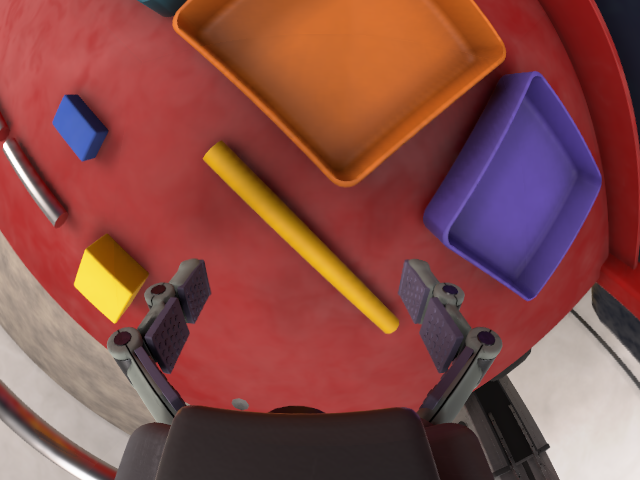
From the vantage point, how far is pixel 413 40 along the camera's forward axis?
118mm

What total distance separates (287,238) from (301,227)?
1.1 cm

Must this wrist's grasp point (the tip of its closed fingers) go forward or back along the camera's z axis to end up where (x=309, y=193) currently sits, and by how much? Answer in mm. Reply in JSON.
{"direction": "forward", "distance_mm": 21}

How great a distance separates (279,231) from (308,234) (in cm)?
1.7

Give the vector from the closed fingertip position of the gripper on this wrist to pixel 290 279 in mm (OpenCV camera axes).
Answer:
(-12, 8, 46)

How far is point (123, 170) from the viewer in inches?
5.62

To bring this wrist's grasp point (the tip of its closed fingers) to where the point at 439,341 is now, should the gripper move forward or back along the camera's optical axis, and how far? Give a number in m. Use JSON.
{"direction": "back", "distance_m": 0.046}

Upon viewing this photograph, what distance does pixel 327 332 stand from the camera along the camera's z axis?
208 mm

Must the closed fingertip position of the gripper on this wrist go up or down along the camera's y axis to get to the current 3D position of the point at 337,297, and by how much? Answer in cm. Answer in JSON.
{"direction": "down", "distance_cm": 2.3}

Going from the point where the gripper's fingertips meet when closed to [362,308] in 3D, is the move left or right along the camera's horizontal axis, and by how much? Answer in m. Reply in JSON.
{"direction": "right", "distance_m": 0.039}

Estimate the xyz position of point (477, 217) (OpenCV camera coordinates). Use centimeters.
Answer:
(11.5, -1.6, 16.8)

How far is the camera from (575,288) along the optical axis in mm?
219

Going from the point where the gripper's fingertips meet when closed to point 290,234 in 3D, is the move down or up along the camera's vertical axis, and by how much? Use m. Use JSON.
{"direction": "up", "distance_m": 0.023}

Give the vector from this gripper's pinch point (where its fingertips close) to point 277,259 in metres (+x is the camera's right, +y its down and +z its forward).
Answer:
(-0.021, -0.007, 0.039)

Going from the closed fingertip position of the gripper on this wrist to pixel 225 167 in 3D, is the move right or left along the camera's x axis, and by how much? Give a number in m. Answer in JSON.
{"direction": "left", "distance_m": 0.043}

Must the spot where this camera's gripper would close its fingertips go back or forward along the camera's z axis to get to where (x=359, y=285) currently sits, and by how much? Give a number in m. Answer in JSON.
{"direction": "forward", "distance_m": 0.036}

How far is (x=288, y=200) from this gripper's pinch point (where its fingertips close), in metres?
0.051

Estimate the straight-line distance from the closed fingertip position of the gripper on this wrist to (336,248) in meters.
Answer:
0.045

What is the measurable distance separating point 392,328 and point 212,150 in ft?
0.573

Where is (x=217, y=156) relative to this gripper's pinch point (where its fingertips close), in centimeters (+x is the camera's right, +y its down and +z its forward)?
(-4.8, -6.6, -0.7)
